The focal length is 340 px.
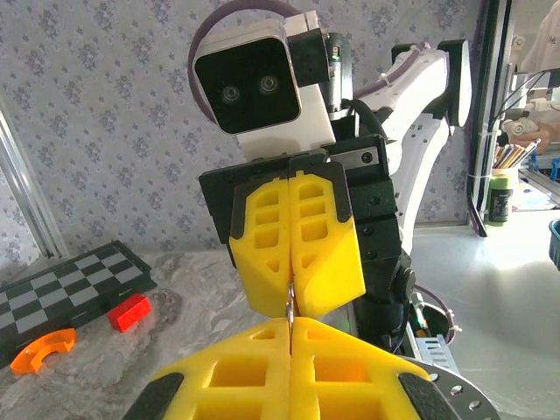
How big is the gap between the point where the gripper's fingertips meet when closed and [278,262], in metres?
0.036

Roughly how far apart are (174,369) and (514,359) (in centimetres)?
51.8

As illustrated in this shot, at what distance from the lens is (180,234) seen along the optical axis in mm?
852

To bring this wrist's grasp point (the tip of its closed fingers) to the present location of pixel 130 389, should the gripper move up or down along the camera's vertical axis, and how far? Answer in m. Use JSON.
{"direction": "down", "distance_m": 0.206}

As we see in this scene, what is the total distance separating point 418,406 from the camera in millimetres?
54

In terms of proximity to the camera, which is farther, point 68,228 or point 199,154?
point 68,228

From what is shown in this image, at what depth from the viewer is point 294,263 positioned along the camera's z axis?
0.396 ft

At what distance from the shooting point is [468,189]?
72.3cm

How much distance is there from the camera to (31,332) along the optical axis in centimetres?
52.7

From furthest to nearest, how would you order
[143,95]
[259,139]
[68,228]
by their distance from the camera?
[68,228]
[143,95]
[259,139]

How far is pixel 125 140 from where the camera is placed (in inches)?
29.94

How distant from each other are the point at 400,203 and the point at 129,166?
0.619 m

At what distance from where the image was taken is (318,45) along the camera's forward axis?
0.150 metres

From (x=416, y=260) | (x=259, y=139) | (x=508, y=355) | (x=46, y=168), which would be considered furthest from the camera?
(x=46, y=168)

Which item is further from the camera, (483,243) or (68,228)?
(68,228)

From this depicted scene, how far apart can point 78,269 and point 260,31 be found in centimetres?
68.6

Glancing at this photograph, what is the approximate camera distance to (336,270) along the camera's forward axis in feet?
0.400

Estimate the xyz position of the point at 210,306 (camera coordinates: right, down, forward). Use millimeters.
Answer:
(-128, 167, 597)

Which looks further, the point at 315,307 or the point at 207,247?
the point at 207,247

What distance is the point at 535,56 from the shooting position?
0.617 meters

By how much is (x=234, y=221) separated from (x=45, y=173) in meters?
0.865

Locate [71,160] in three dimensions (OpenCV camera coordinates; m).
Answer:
(-0.494, -0.116, 0.790)

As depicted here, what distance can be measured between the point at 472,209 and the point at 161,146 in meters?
0.686

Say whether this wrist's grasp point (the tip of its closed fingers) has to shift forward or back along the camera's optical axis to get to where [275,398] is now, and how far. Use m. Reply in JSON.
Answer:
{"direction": "back", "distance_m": 0.036}

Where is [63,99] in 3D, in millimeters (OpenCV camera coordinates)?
(-475, -240, 731)

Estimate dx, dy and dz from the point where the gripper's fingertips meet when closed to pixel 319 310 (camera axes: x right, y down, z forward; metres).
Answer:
(0.011, -0.001, 0.026)

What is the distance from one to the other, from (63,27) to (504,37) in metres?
0.828
